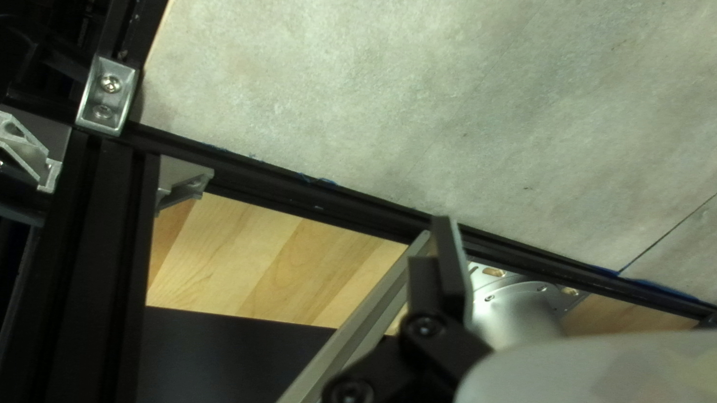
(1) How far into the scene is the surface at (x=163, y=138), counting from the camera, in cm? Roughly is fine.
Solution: Its depth is about 27 cm.
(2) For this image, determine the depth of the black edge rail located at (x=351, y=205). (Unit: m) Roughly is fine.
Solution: It's roughly 0.32 m from the lens.
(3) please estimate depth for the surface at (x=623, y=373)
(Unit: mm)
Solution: Looks like 72 mm.
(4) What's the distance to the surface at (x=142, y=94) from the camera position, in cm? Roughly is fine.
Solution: Approximately 26 cm.
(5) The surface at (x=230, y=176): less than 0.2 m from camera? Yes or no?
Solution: no
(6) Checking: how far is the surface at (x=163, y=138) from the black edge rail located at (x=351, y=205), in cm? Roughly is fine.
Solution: It comes to 12 cm.
